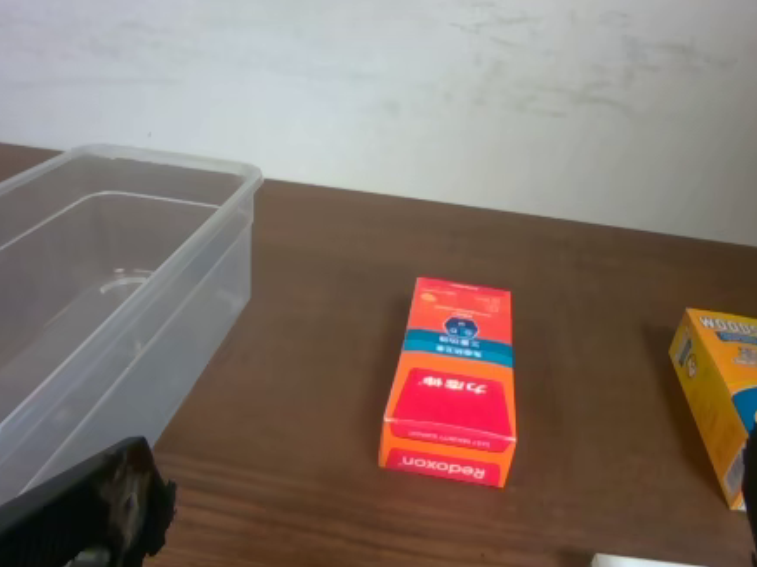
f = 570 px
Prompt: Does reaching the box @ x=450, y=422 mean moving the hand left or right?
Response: Right

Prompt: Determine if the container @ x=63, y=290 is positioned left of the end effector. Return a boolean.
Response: True

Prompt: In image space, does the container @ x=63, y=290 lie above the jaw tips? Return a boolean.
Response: True

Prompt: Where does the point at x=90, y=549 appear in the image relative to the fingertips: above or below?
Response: Below

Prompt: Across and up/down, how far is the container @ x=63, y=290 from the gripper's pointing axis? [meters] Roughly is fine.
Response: Left: 0.25 m and down: 0.11 m

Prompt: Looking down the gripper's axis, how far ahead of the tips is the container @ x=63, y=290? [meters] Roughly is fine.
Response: Approximately 0.27 m

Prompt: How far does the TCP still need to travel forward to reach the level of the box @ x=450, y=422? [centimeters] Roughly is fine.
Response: Approximately 15 cm

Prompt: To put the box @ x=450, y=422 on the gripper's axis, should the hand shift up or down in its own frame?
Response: Down

